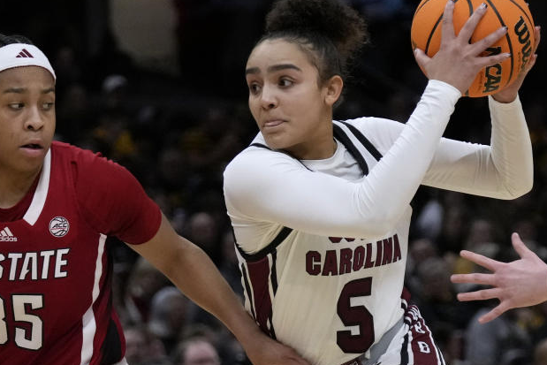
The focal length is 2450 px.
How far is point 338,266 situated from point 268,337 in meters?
0.45

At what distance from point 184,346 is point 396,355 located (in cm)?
737

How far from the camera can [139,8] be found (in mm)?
35939

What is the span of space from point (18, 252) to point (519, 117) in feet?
5.79

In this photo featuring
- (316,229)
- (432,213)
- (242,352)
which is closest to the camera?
(316,229)

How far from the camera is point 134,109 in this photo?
99.8 feet

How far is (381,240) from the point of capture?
26.6 feet

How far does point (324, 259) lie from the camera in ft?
26.2

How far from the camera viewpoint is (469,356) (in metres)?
17.7

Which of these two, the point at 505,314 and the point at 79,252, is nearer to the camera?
the point at 79,252

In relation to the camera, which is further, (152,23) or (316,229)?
(152,23)

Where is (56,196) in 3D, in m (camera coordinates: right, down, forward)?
(-0.71, 0.05, 8.07)

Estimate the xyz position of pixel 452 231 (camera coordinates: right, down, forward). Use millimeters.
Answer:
(1608, 438, 22099)

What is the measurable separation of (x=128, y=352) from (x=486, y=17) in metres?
8.44

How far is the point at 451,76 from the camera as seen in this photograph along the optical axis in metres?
7.46

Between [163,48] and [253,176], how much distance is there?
28430 millimetres

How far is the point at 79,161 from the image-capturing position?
8270 millimetres

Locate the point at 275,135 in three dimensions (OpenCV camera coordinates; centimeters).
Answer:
(1, -15, 788)

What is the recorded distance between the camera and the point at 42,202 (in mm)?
8032

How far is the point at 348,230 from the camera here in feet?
24.0

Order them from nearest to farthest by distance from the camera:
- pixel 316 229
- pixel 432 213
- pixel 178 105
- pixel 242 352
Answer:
1. pixel 316 229
2. pixel 242 352
3. pixel 432 213
4. pixel 178 105

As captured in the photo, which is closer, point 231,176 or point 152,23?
point 231,176

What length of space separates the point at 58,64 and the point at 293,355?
2130cm
